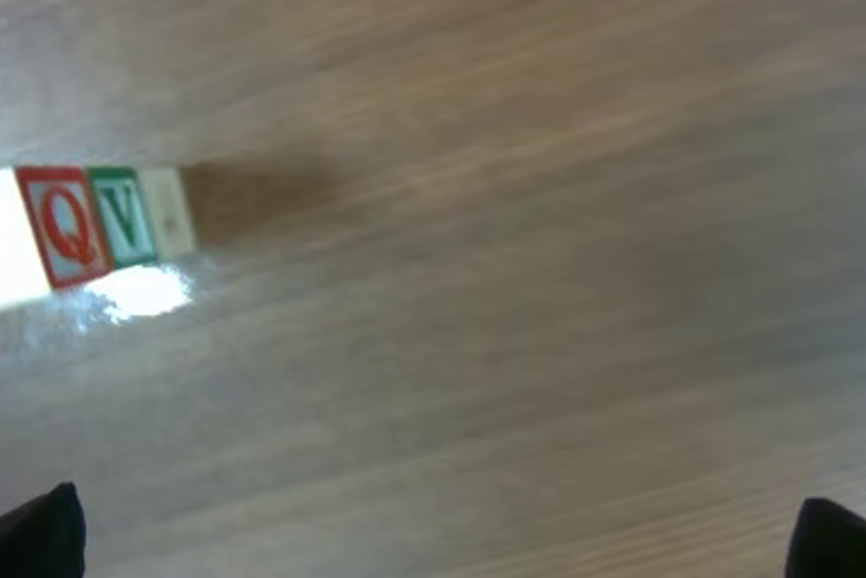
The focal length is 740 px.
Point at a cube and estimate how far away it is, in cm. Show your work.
Pixel: (26, 230)
Edge pixels: (31, 167), (63, 287)
Apparent size = √((63 - 31)² + (287 - 167)²) = 124 px
Actual size ≈ 2.8 cm
Depth = focal length × actual size / apparent size = 740 × 2.8 / 124 = 16.7 cm
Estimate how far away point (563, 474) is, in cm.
25.1
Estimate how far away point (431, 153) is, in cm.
24.0
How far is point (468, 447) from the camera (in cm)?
25.2
